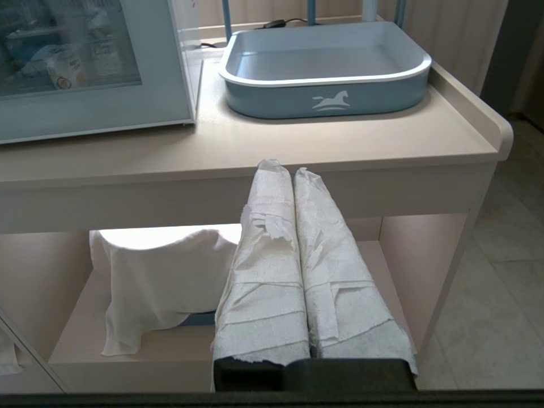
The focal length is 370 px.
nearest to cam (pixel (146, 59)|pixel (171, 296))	pixel (146, 59)
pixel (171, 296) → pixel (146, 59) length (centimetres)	49.1
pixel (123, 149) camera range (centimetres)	52.7
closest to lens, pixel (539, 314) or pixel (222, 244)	pixel (222, 244)
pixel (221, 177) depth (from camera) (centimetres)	48.2
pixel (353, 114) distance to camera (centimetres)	57.0
